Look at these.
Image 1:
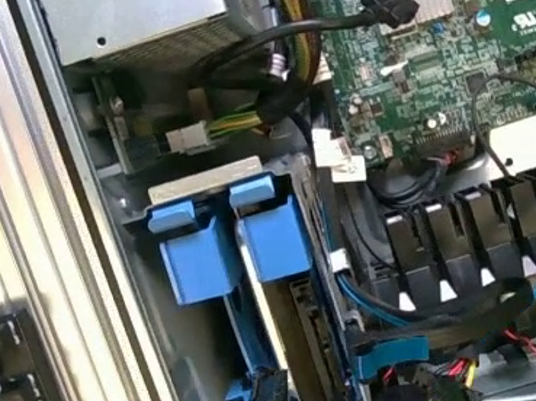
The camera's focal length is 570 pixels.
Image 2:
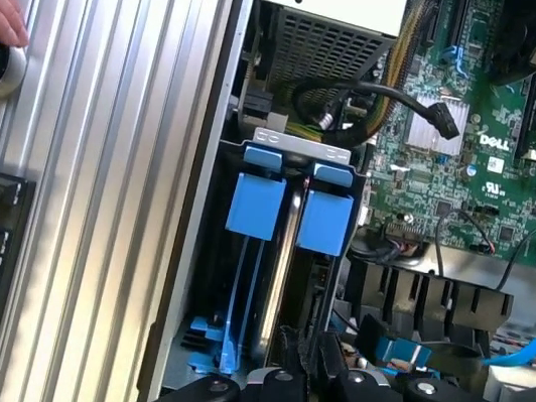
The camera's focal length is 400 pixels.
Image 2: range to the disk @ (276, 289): 183mm
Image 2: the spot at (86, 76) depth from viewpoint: 327mm
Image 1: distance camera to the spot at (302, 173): 249mm
